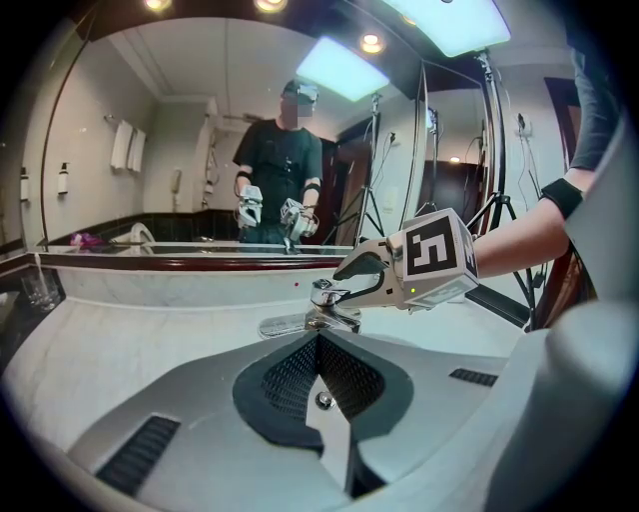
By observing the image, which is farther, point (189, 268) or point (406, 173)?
point (406, 173)

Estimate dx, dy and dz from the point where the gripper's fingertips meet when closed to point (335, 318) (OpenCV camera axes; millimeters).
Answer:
(28, 69, 162)

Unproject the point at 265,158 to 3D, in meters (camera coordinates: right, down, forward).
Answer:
(-0.294, -0.545, 0.746)

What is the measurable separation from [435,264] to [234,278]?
0.363 meters

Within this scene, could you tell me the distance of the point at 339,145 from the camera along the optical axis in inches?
65.72

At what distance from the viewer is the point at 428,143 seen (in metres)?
0.674

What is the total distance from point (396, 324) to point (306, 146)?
1017 mm

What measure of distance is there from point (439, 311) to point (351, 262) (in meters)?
0.470

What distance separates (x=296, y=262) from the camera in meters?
0.375

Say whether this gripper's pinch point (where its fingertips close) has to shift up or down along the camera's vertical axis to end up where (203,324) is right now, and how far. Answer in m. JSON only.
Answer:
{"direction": "down", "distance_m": 0.098}

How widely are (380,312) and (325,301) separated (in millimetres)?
224

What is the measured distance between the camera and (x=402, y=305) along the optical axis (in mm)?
162

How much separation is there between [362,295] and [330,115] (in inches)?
82.96

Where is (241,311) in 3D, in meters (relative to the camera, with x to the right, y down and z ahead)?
(-0.183, 0.139, 0.328)

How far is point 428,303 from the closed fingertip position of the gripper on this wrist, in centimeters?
12.4

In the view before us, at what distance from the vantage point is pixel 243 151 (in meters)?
0.703

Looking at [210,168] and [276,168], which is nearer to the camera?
[276,168]

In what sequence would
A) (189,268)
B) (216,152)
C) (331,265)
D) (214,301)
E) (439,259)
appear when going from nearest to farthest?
(439,259), (189,268), (214,301), (331,265), (216,152)

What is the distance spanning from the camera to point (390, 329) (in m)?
0.348

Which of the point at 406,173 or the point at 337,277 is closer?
the point at 337,277

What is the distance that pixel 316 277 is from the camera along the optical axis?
418 millimetres

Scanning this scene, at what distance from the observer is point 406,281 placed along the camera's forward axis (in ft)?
0.457

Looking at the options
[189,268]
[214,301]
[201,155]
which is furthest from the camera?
[201,155]

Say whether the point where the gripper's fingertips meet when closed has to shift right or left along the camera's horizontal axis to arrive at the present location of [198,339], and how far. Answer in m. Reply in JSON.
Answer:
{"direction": "left", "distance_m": 0.239}

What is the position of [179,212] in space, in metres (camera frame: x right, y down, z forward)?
(-1.408, -0.427, 1.188)

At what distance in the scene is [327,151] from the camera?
5.614 feet

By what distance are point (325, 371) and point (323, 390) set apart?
0.165 metres
